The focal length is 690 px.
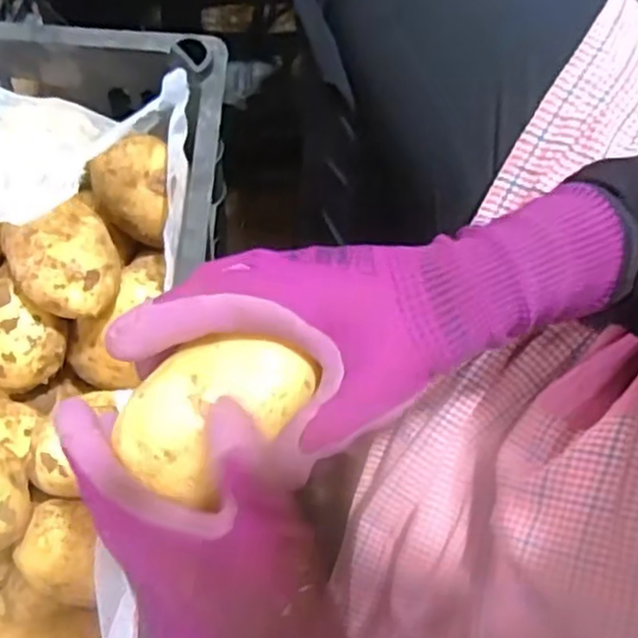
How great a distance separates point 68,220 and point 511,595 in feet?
1.156

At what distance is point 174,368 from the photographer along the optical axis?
0.278 metres

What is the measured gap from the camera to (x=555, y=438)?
37.5 centimetres

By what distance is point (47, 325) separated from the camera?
0.469m

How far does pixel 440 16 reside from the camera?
43.9 cm

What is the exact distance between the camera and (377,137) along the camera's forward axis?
480 millimetres

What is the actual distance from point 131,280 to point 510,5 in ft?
0.914

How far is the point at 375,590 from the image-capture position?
38.6cm

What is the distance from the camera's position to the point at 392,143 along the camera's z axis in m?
0.482

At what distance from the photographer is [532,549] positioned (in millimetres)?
343

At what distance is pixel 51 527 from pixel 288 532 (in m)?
0.235

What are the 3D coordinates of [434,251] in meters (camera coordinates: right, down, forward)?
(0.044, -0.024, 0.297)

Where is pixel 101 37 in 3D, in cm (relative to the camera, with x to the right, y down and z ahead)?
(-15.3, -19.0, 50.2)

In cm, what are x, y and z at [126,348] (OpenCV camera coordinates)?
(-7.9, 1.3, 27.6)

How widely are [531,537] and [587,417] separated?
6.8 centimetres

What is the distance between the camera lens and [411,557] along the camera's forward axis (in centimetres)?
38.8

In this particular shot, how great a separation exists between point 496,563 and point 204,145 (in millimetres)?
316

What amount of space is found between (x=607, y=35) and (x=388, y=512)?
10.82 inches
